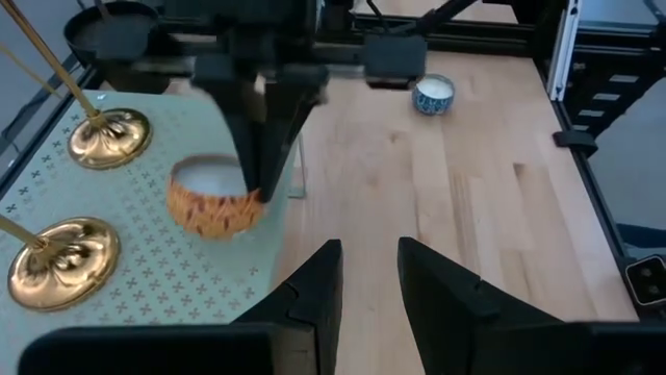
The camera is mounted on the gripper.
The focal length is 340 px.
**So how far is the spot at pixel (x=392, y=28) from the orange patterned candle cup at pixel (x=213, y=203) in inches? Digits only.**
20.9

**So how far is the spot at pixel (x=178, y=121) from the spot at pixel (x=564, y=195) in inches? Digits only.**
18.4

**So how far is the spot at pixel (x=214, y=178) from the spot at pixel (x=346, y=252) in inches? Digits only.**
8.1

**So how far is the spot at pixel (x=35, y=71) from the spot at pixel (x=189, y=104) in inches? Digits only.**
87.4

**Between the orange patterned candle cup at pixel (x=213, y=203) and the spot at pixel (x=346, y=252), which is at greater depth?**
spot at pixel (x=346, y=252)

